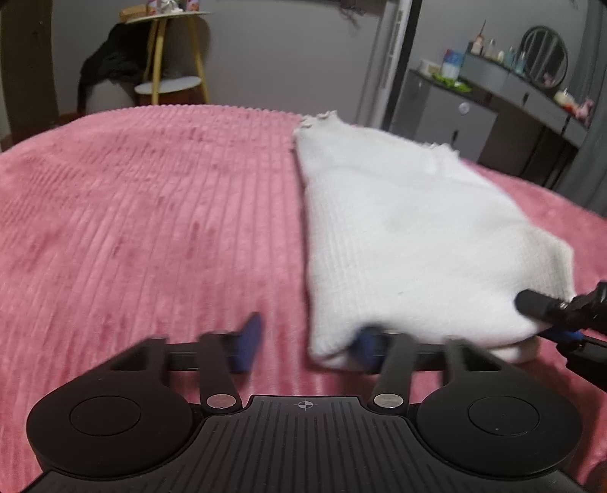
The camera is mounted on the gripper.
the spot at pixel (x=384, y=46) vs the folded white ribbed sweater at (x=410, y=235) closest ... folded white ribbed sweater at (x=410, y=235)
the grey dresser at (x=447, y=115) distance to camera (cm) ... 108.9
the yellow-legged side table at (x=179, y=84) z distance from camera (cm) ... 122.4
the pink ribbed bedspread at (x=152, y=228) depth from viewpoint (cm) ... 19.6
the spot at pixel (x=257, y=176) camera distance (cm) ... 26.8
